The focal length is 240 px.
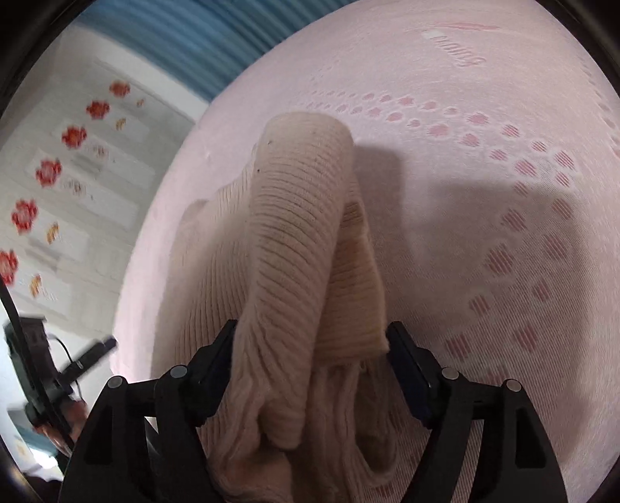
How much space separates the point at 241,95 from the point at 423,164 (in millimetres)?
743

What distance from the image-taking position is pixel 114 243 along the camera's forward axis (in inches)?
50.90

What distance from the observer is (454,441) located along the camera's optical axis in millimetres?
41

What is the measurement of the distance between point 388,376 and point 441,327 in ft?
0.127

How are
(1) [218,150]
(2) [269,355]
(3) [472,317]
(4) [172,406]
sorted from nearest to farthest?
(4) [172,406], (2) [269,355], (3) [472,317], (1) [218,150]

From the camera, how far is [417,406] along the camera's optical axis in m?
0.066

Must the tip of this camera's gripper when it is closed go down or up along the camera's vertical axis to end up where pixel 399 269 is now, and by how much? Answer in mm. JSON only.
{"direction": "up", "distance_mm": 33}

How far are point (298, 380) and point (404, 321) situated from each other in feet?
0.244

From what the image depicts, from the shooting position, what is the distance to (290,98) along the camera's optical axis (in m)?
0.343

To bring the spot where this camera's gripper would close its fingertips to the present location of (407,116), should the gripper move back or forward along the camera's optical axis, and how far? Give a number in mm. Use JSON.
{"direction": "forward", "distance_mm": 44}

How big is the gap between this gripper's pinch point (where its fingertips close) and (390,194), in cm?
10.7

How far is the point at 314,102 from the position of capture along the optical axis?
0.928 ft

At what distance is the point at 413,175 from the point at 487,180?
55 mm

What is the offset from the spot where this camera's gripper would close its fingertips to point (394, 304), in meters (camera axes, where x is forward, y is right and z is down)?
(0.006, 0.046, -0.013)

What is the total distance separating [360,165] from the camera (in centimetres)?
18.9

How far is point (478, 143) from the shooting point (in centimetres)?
12.5

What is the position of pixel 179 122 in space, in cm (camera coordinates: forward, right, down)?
(185.7, -138.9, -146.2)

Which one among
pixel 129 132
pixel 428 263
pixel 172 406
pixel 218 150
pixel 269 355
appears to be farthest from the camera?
pixel 129 132

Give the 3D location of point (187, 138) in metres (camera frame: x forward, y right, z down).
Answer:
(1.052, -0.701, -0.695)

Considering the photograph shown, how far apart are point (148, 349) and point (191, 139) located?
927mm

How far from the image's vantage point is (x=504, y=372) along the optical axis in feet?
0.268

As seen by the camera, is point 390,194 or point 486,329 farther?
point 390,194

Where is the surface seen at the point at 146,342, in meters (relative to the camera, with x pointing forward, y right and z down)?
(0.414, -0.372, 0.174)

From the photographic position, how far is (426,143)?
0.154 meters

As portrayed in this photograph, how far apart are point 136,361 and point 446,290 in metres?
0.663

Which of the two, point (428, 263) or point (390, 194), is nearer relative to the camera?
point (428, 263)

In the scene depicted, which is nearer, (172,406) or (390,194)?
(172,406)
